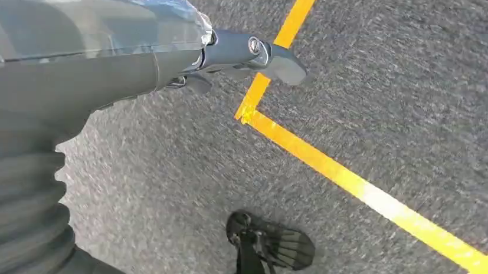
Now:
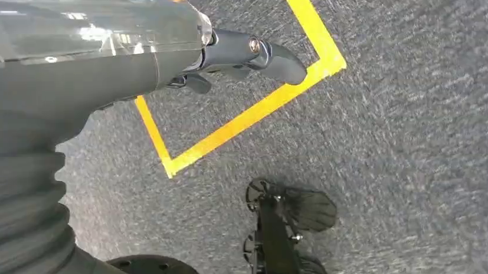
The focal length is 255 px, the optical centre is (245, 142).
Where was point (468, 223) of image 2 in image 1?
out of view
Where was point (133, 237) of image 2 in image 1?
out of view
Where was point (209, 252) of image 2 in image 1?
out of view
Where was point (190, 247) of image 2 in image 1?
out of view
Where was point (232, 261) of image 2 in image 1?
out of view
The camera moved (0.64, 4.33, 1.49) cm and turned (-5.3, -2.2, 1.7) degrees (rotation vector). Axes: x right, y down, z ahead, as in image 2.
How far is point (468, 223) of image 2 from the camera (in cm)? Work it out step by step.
In image 1: out of view, so can't triangulate
Depth by eye ≈ 24.4 cm
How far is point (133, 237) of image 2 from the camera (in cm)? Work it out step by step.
In image 1: out of view, so can't triangulate
Depth by eye ≈ 42.5 cm
